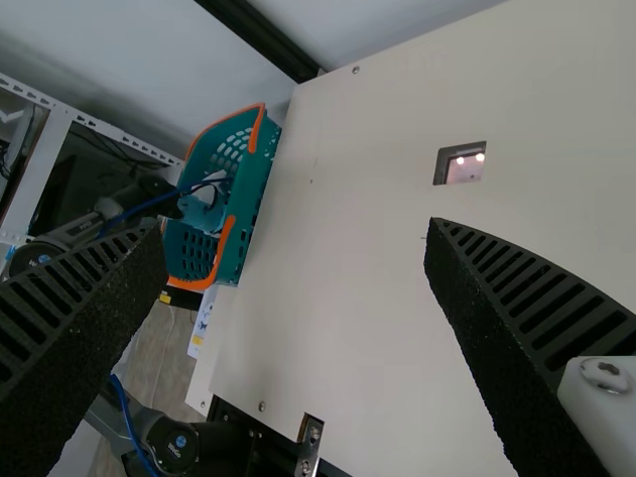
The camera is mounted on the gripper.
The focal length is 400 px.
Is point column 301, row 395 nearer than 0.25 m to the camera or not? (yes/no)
no
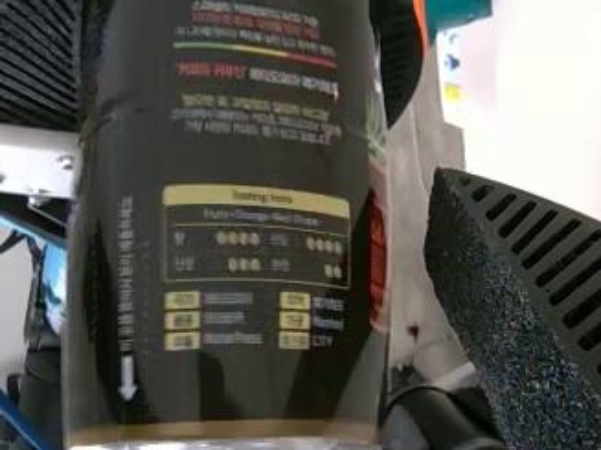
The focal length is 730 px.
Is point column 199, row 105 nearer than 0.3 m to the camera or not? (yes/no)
yes
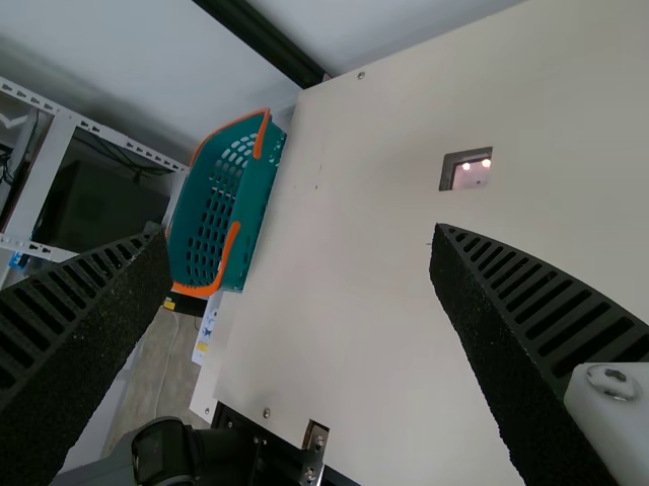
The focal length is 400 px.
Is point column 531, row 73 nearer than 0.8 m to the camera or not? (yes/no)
yes
